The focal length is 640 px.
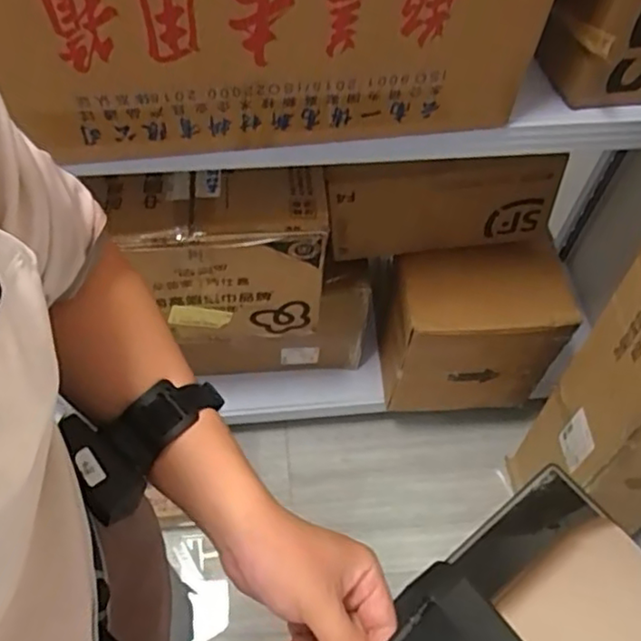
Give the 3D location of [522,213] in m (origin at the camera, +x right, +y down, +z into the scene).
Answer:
(0.357, -0.189, 1.134)

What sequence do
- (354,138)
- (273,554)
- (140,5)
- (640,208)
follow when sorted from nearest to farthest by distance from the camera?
(273,554), (140,5), (354,138), (640,208)

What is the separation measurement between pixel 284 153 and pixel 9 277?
558 millimetres

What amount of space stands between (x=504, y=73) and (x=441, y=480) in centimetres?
106.8

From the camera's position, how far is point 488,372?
1.286 m

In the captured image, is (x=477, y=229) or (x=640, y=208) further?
(x=640, y=208)

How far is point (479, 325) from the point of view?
1127mm

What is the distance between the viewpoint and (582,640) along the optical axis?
398mm

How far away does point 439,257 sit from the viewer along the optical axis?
1170 mm

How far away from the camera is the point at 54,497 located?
1.027ft

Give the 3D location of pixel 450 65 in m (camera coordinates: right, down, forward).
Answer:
(0.139, -0.272, 0.687)

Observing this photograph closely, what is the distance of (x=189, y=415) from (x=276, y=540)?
0.098m

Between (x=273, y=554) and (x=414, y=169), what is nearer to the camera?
(x=273, y=554)

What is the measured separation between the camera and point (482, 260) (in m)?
1.171

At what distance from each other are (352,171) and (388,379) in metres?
0.551

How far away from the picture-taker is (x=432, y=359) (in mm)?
1258

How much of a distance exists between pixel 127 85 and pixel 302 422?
40.05 inches

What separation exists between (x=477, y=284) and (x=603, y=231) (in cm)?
64.4

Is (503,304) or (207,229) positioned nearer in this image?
(207,229)

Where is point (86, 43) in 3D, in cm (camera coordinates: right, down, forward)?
(-22.1, -26.1, 60.6)

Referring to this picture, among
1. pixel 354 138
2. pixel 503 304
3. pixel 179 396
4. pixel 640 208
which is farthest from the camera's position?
pixel 640 208

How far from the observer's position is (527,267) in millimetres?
1190

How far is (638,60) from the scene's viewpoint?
73.8 centimetres
